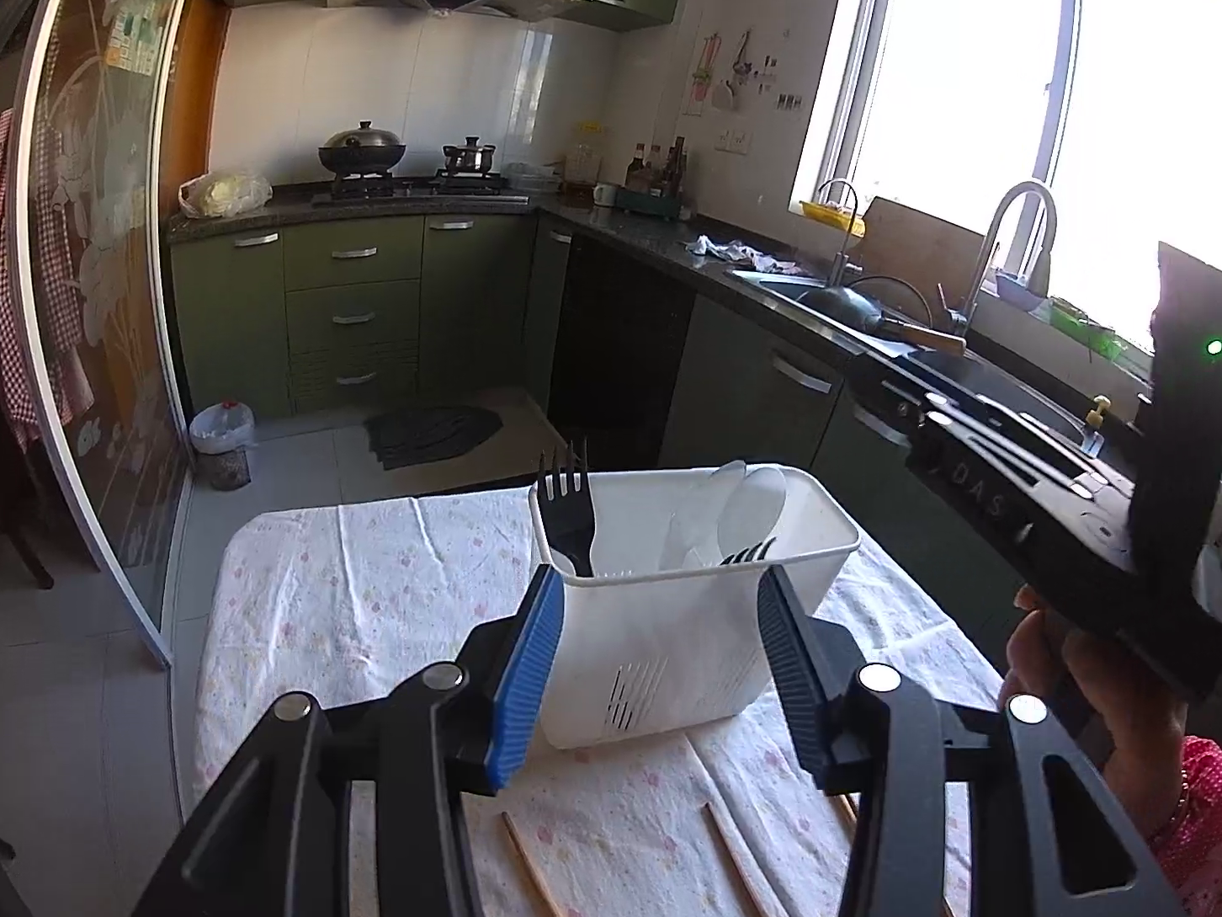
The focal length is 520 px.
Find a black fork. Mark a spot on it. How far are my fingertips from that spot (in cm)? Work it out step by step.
Where the fingertips would meet: pixel (657, 587), depth ≈ 13.1 cm
Black fork: pixel (567, 510), depth ≈ 22.4 cm
Forward = object depth - fingertip depth = 22.4 - 13.1 = 9.3 cm
Right of the fingertips ≈ -3.9 cm
Down from the fingertips ≈ -0.9 cm
Straight-line distance = √(forward² + right² + down²) = √(9.3² + (-3.9)² + (-0.9)²) = 10.1 cm
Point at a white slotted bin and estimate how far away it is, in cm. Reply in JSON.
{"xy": [656, 651], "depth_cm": 21.8}
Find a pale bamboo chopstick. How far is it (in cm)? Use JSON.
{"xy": [529, 867], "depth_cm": 19.3}
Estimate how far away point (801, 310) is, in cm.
91.2
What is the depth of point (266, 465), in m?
1.366
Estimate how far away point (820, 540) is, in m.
0.251
